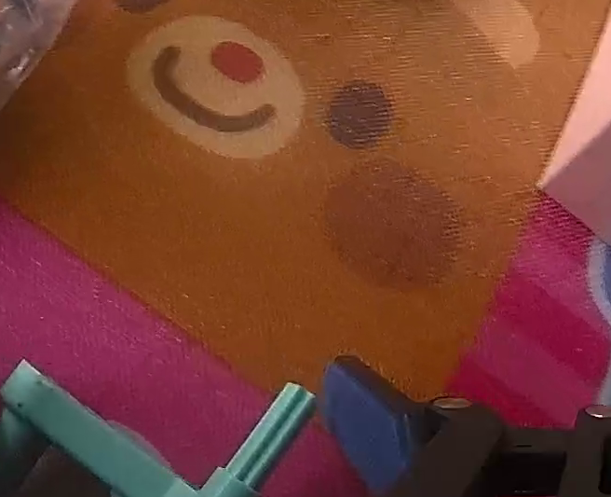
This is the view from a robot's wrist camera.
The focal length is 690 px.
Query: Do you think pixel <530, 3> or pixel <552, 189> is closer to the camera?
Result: Pixel <552, 189>
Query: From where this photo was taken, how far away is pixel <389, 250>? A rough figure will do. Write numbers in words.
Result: One hundred eighty-nine millimetres
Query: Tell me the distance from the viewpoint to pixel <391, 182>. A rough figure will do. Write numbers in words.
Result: One hundred ninety-six millimetres
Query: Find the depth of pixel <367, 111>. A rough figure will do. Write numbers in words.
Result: Two hundred two millimetres
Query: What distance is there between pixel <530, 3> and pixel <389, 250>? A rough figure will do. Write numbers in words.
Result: One hundred sixteen millimetres
